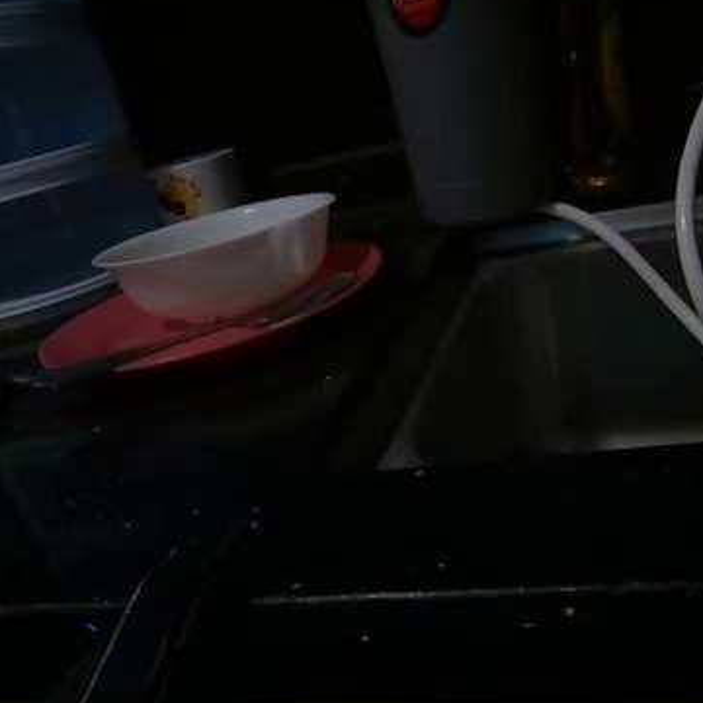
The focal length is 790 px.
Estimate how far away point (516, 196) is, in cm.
58.1
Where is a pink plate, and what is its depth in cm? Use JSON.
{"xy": [112, 325], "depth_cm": 51.1}
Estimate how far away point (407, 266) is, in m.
0.520
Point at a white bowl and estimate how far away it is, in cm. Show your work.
Pixel: (225, 264)
Opposite edges: (126, 292), (324, 237)
Span in pixels = sqrt((324 - 126)^2 + (292 - 237)^2) = 205 px
Actual span ≈ 12.2 cm
Depth = focal length * actual span / span in pixels = 790 * 12.2 / 205 = 47.0 cm
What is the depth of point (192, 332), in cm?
42.4
